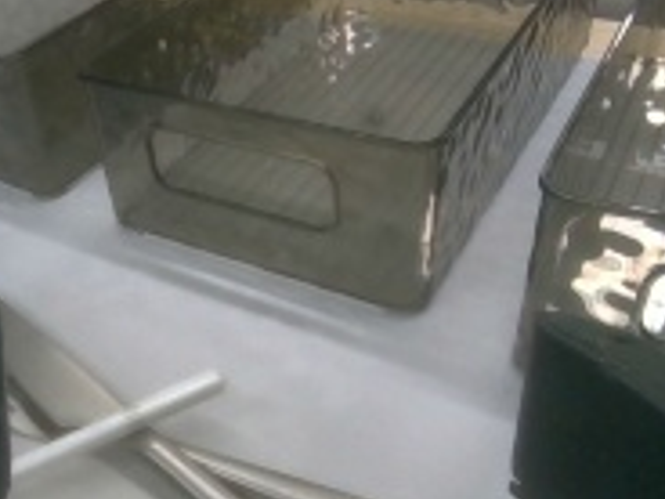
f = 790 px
In this photo, of the spot at pixel 207,197 and the knife at 48,363, the more distant one is the spot at pixel 207,197.
Measured from the camera, the spot at pixel 164,489 is 24.8 cm away.
In camera coordinates, the spot at pixel 507,439 has a depth of 26.7 cm.
Seen from the camera, the spot at pixel 95,240 lies at a depth of 35.3 cm.
Measured from the camera, the closer of the spot at pixel 543,301 and the spot at pixel 110,124 is the spot at pixel 543,301.
In camera coordinates, the spot at pixel 428,204 has a depth of 27.7 cm.
The knife at 48,363 lies at a distance from the spot at pixel 95,240 of about 9.4 cm.
